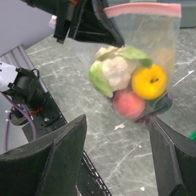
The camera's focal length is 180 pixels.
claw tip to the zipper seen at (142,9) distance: 15.1 cm
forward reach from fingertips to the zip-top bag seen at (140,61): 18.9 cm
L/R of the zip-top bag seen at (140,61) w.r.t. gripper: right
